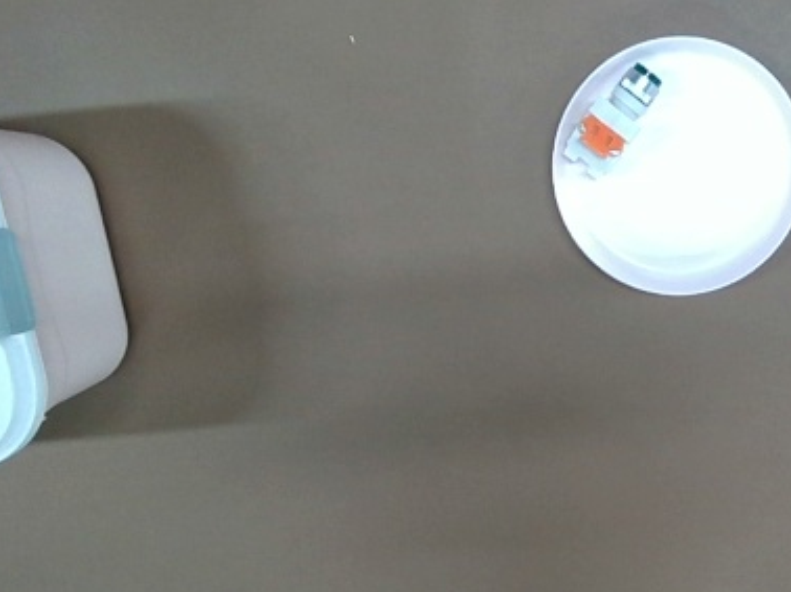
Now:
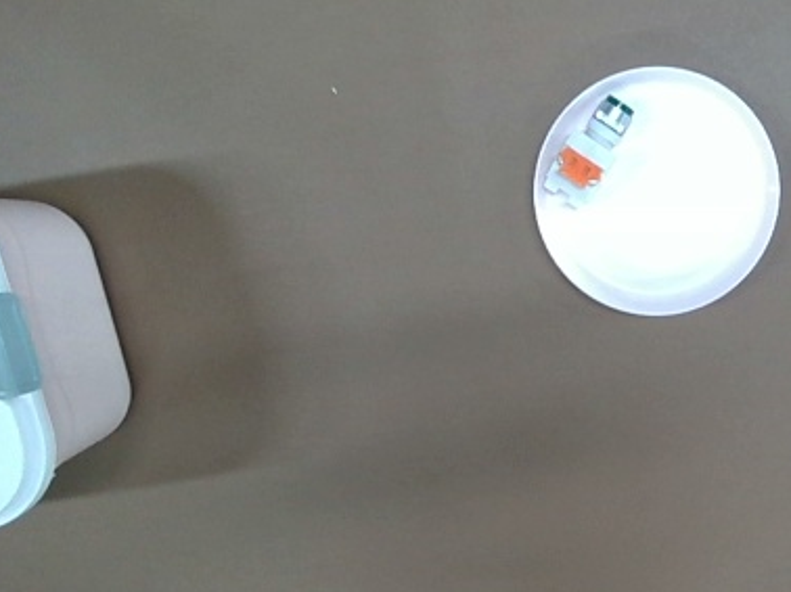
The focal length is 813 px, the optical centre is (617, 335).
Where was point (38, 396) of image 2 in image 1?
[31, 337]
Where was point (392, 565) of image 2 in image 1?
[384, 530]
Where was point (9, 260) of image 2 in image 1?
[6, 194]
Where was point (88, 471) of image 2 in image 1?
[80, 414]
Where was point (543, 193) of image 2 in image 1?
[561, 161]
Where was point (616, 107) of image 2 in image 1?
[643, 76]
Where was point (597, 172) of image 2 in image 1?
[619, 142]
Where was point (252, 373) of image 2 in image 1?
[252, 326]
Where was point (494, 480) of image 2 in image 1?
[493, 450]
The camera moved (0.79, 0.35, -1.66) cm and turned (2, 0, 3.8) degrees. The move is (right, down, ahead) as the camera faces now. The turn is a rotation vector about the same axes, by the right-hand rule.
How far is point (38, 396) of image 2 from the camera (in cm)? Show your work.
In image 1: (31, 337)
Lens distortion: too large to triangulate
Depth ~ 52.2 cm
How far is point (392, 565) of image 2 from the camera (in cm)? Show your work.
In image 1: (384, 530)
Lens distortion: small
With the camera's turn undone = (384, 530) rotated by (-2, 0, -3.8) degrees = (396, 575)
Shift in y = 575 - 565 = 10 px
Pixels from centre = 575 - 335 = 240 px
Depth = (focal length * move down - pixels from centre * move ahead) / shift = (813 * 0.35 - 240 * (-1.66)) / 10 = (284.55 - (-398.4)) / 10 = 682.95 / 10 = 68.3 cm
